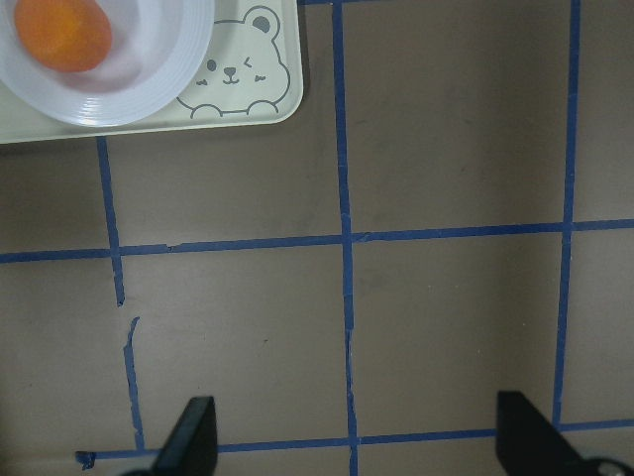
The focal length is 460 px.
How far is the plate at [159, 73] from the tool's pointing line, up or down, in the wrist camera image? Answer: up by 18.5 centimeters
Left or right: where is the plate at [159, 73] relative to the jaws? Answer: left
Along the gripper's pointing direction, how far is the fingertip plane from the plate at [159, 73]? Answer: ~31.4 centimeters
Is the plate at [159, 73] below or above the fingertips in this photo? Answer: above
